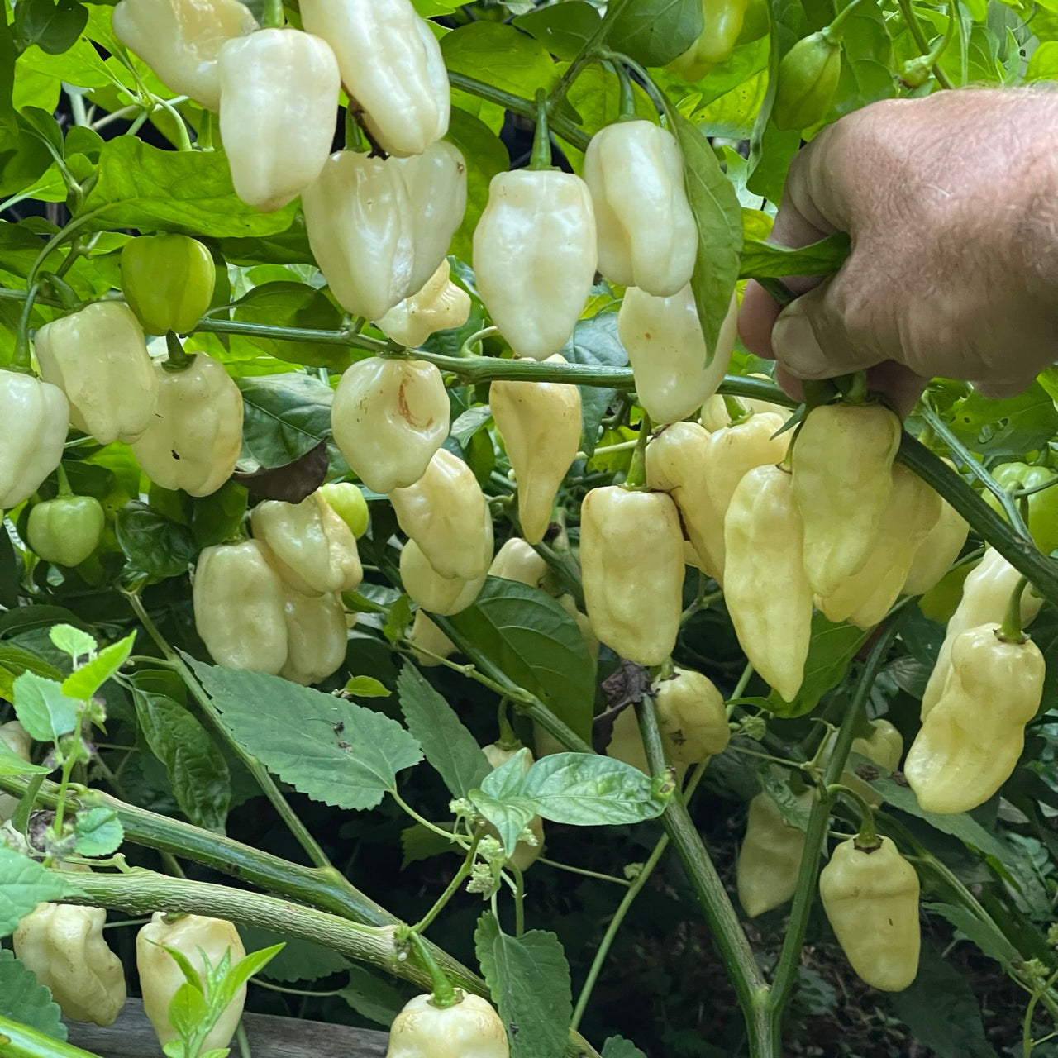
How long is the pepper stem at x=540, y=135?
Answer:
2.1 cm.
Do you know how wide the green unripe pepper at x=66, y=526 is?
Answer:
2.5 cm.
need width of the pepper stem at x=540, y=135
Answer:
0.4 cm.
Distance of the green leaf at x=711, y=229 relative to the green unripe pepper at x=66, y=526?
Answer:
26.7 cm.
